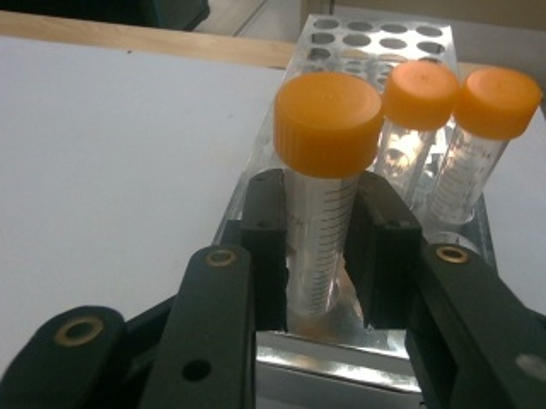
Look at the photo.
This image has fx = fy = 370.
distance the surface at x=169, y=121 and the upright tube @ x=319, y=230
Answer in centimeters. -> It comes to 26 centimeters.
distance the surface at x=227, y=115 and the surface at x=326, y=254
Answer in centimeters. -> It comes to 25 centimeters.
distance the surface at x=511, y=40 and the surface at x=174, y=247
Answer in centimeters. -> It comes to 226 centimeters.
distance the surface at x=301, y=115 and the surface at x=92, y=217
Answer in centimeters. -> It comes to 22 centimeters.
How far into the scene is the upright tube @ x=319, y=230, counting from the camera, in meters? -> 0.08 meters from the camera.
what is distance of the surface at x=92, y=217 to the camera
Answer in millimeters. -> Around 243 millimeters.
